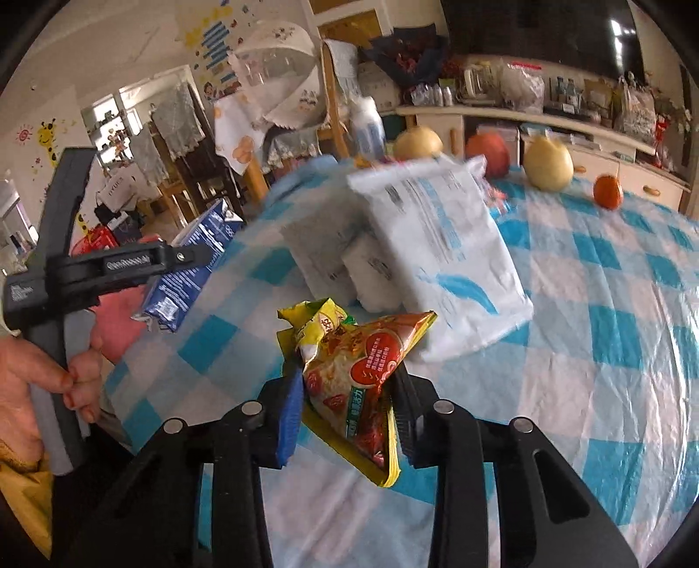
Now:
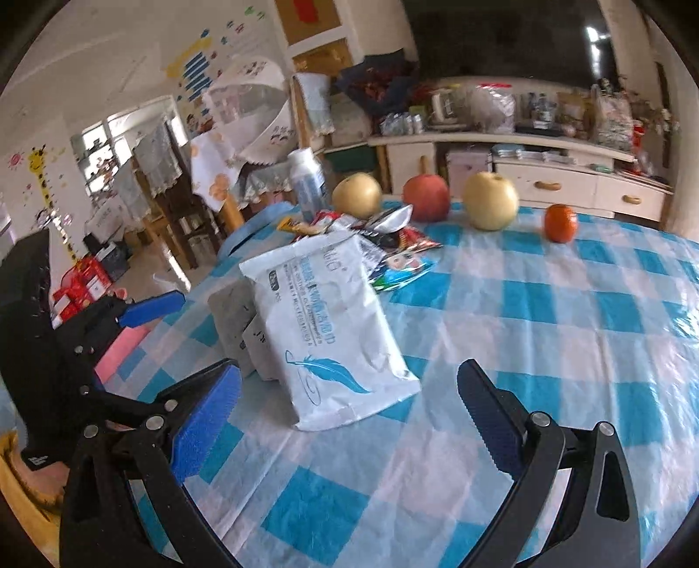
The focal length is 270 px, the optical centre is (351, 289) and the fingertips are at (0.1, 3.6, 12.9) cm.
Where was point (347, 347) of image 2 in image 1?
[478, 266]
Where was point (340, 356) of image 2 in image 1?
[472, 274]
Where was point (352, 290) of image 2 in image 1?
[475, 211]
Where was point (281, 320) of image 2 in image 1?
[408, 235]
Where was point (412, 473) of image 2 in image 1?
[545, 396]
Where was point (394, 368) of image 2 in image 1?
[518, 290]
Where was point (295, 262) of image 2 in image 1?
[413, 180]
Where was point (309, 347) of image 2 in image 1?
[440, 264]
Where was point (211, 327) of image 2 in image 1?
[280, 263]
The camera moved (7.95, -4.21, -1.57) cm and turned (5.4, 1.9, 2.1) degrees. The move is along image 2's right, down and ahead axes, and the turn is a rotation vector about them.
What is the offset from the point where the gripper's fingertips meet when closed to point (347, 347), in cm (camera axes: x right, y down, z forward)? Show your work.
Match in image 1: (478, 266)
Lens distortion: too large to triangulate
Depth: about 18.1 cm
Right of the camera = (x - centre x) * depth / focal length = (347 - 351) * 18.1 / 270 = -0.3 cm
Down from the camera = (y - centre y) * depth / focal length = (347 - 289) * 18.1 / 270 = 3.9 cm
From the fingertips = (right, down, depth) - fingertips = (-0.3, 3.9, 18.1) - (0.1, 3.6, 12.9) = (-0.4, 0.3, 5.2) cm
Between the fingers? no
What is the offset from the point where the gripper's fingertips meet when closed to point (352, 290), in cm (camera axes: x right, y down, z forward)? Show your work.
Match in image 1: (475, 211)
Lens distortion: too large to triangulate
Depth: about 19.3 cm
Right of the camera = (x - centre x) * depth / focal length = (352 - 351) * 19.3 / 270 = 0.1 cm
Down from the camera = (y - centre y) * depth / focal length = (290 - 289) * 19.3 / 270 = 0.1 cm
From the fingertips = (right, down, depth) - fingertips = (0.1, 0.1, 19.3) - (0.1, 3.6, 12.9) = (0.0, -3.5, 6.4) cm
Between the fingers? no
